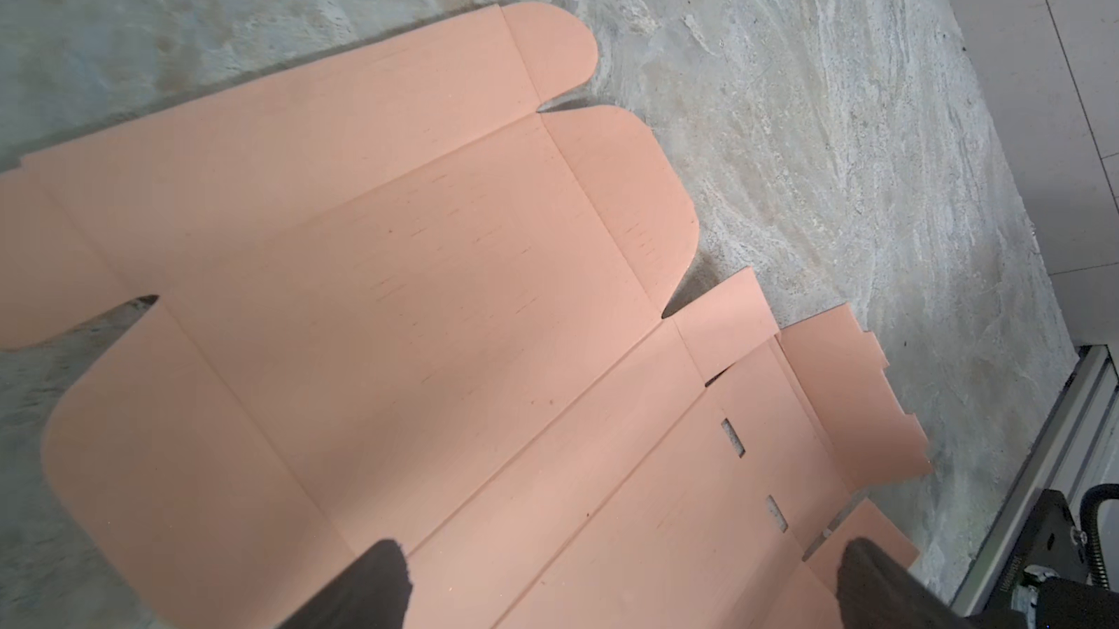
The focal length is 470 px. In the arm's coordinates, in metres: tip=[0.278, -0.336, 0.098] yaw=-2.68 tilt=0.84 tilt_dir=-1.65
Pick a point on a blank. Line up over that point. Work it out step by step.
Blank: pixel (409, 283)
Where the gripper would land: (493, 496)
Error right in the picture ≈ -0.035 m
Error up in the picture ≈ 0.070 m
Picture right, in the arm's axes = (cos(yaw), sin(yaw)) = (cos(-2.68), sin(-2.68)) = (-0.895, -0.445)
Picture up, in the arm's axes = (-sin(yaw), cos(yaw)) = (0.445, -0.895)
Move = error right × picture right + error up × picture up = -0.035 × (-0.895, -0.445) + 0.070 × (0.445, -0.895) = (0.062, -0.047) m
New position = tip + move = (0.278, -0.336) + (0.062, -0.047) = (0.340, -0.383) m
Distance to move = √(0.062² + (-0.047)²) = 0.078 m
Lined up to begin with (within 0.02 m)? 0.078 ≥ 0.02, so no
